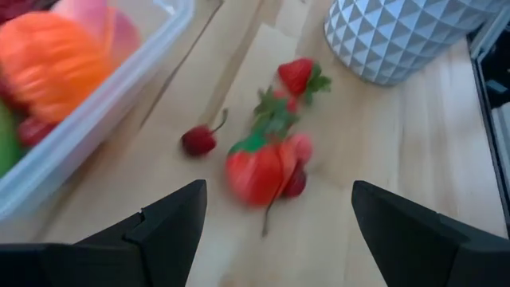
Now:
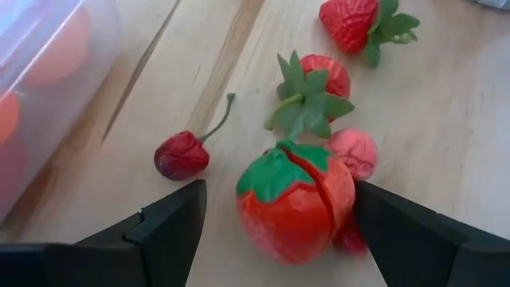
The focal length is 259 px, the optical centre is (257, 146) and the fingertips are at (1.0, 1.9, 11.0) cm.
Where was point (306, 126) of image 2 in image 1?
[275, 128]
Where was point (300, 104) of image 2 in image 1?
[269, 118]
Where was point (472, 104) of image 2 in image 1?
[362, 130]
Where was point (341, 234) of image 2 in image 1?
[285, 188]
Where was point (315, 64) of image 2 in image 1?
[281, 93]
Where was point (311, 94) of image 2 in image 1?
[278, 111]
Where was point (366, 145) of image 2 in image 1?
[305, 142]
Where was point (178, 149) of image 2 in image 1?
[199, 134]
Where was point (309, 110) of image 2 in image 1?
[276, 120]
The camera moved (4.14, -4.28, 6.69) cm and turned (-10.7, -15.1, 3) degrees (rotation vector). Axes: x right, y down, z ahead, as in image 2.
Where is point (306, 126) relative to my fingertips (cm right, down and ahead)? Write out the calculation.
In image 1: (275, 128)
Lens distortion: small
With the camera's turn undone = (275, 128) rotated by (10.7, 15.1, -3) degrees = (346, 73)
Parallax in y = 73 − 126 = -53 px
Pixels from centre = 73 − 146 = -73 px
Depth = (focal length × move down − pixels from centre × move ahead) / parallax = (259 × (-4.28) − (-73) × 6.69) / (-53) = (-1108.52 − (-488.37)) / (-53) = -620.15 / (-53) = 11.7 cm
Right of the camera = (x − centre x) × depth / focal length = (306 − 257) × 11.7 / 259 = 2.2 cm
Down from the camera = (y − centre y) × depth / focal length = (126 − 146) × 11.7 / 259 = -0.9 cm
From the fingertips = (right, down, depth) − fingertips = (2.2, -0.9, 11.7) − (1.0, 1.9, 11.0) = (1.2, -2.8, 0.7) cm
Between the fingers? no
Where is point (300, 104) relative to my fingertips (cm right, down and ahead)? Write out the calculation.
In image 1: (269, 118)
Lens distortion: small
With the camera's turn undone = (269, 118) rotated by (10.7, 15.1, -3) degrees = (339, 62)
Parallax in y = 62 − 104 = -42 px
Pixels from centre = 62 − 146 = -84 px
Depth = (focal length × move down − pixels from centre × move ahead) / parallax = (259 × (-4.28) − (-84) × 6.69) / (-42) = (-1108.52 − (-561.96)) / (-42) = -546.56 / (-42) = 13.0 cm
Right of the camera = (x − centre x) × depth / focal length = (300 − 257) × 13.0 / 259 = 2.2 cm
Down from the camera = (y − centre y) × depth / focal length = (104 − 146) × 13.0 / 259 = -2.1 cm
From the fingertips = (right, down, depth) − fingertips = (2.2, -2.1, 13.0) − (1.0, 1.9, 11.0) = (1.2, -4.0, 2.0) cm
Between the fingers? no
